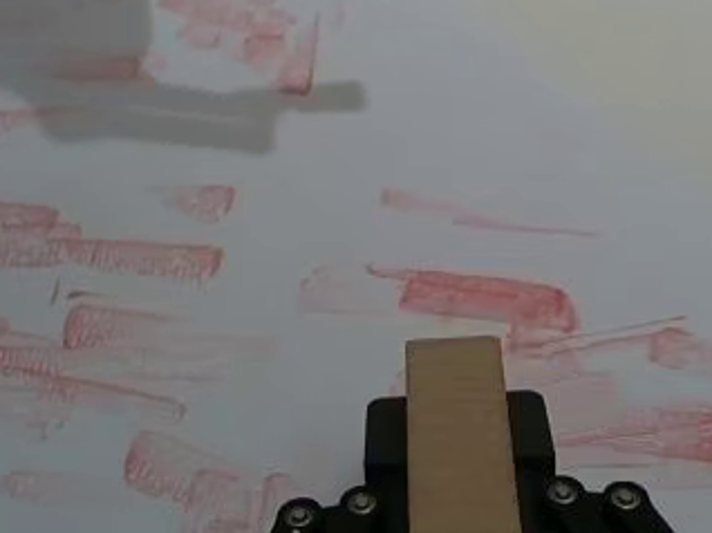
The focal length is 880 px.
Distance from camera: which is greater, the paper at pixel x=278, y=218 or the stamp at pixel x=460, y=520? Answer: the paper
Distance from camera: which is greater, pixel x=462, y=86 or pixel x=48, y=426? Answer: pixel x=462, y=86
Distance from camera: which is greater, pixel x=195, y=236 or pixel x=563, y=1? Answer: pixel x=563, y=1
Distance from camera: which is greater, pixel x=464, y=487 or pixel x=598, y=19? Answer: pixel x=598, y=19
